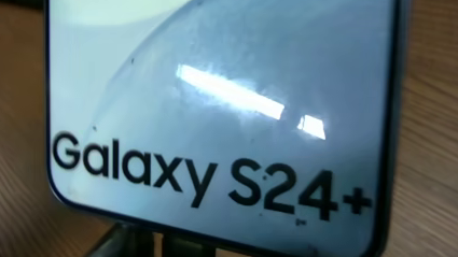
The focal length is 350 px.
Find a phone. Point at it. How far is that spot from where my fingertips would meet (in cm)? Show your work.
Where the fingertips would meet: pixel (217, 226), depth ~ 9.5 cm
Phone: pixel (226, 8), depth ~ 6.2 cm
Forward = object depth - fingertip depth = 6.2 - 9.5 = -3.3 cm
Right of the fingertips ~ 0.2 cm
Down from the fingertips ~ -5.1 cm
Total distance = sqrt(forward**2 + right**2 + down**2) = sqrt((-3.3)**2 + 0.2**2 + (-5.1)**2) = 6.1 cm
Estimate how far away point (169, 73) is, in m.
0.07
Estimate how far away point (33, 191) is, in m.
0.37
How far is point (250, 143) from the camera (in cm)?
6.3
